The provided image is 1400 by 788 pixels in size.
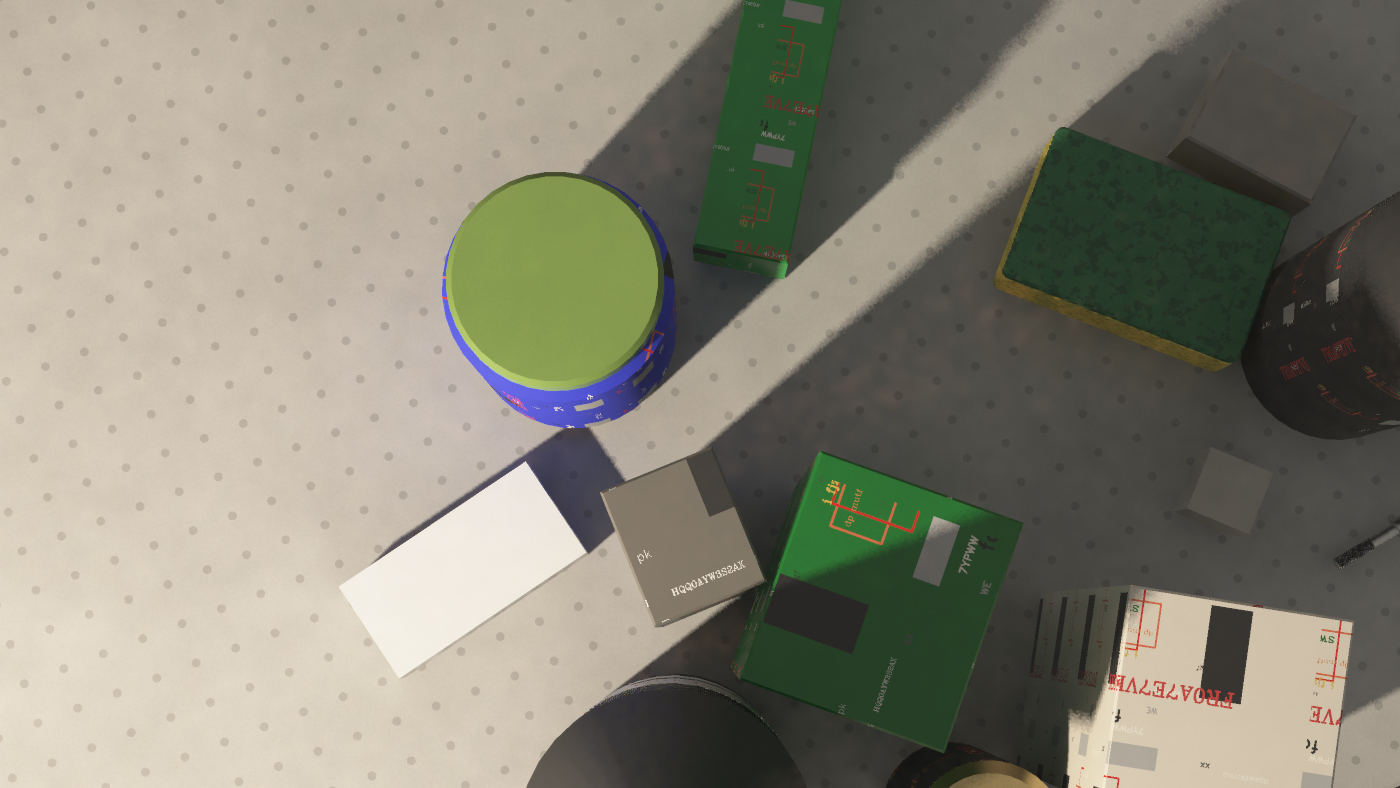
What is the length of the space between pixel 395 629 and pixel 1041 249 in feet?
0.938

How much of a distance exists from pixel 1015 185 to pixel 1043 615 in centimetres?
17.1

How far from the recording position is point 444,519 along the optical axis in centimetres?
92.1

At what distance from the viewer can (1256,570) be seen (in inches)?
37.08

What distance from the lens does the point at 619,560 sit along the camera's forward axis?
942 millimetres

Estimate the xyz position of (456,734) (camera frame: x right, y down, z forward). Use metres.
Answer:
(-0.095, 0.132, 0.935)

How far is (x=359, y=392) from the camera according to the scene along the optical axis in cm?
94.8

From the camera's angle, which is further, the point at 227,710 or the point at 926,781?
the point at 227,710

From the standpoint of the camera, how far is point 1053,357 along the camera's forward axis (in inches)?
37.39

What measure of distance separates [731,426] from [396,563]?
14.1 cm

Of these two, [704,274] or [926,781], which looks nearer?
[926,781]

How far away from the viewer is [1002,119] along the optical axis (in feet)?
3.146

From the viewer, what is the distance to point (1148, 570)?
94.2cm

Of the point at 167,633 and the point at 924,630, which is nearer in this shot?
the point at 924,630

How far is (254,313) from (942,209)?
276mm

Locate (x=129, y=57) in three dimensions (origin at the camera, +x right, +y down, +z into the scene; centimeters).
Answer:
(-22.8, -13.4, 96.1)

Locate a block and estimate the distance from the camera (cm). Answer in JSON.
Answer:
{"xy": [463, 570], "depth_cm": 91.9}

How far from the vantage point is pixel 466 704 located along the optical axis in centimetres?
93.6
